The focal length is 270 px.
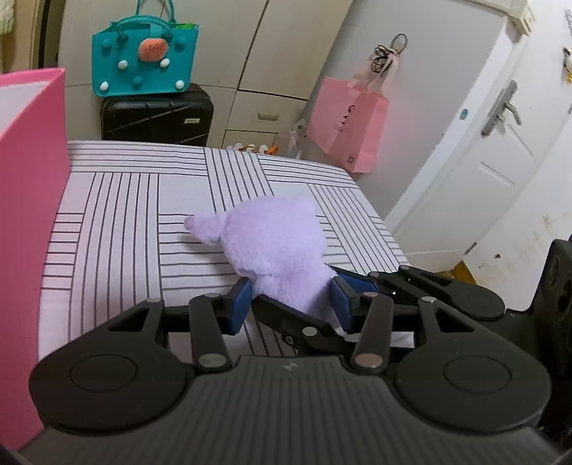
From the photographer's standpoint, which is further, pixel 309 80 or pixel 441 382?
pixel 309 80

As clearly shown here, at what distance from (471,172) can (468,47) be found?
0.44 meters

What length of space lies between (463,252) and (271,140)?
1.24m

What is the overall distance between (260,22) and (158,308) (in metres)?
0.99

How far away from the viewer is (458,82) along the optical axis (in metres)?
0.54

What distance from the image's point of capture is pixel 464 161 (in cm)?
70.4

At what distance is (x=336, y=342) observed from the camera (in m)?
0.11

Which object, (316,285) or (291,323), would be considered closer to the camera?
(291,323)

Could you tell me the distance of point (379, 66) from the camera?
2.378ft

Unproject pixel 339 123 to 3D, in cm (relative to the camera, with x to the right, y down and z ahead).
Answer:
(17.4, -33.3, 86.0)

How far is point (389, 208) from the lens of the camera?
79.3 centimetres

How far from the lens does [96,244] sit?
0.554 ft

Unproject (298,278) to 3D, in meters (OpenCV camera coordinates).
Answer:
(0.006, 0.034, 0.156)

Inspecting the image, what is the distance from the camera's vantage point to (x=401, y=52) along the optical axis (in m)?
0.69

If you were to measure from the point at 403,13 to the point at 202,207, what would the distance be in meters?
0.94

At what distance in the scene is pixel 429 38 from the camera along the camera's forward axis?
58.2 centimetres

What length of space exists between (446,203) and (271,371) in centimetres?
98.9

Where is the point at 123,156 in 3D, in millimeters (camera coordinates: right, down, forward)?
(-182, -71, 247)

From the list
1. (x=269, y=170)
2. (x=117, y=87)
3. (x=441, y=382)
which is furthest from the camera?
(x=117, y=87)

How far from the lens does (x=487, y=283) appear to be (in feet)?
4.06

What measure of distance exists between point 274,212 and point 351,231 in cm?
15.5

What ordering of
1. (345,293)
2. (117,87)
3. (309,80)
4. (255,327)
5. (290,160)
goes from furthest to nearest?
(309,80) > (117,87) > (290,160) > (255,327) > (345,293)

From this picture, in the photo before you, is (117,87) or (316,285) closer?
(316,285)
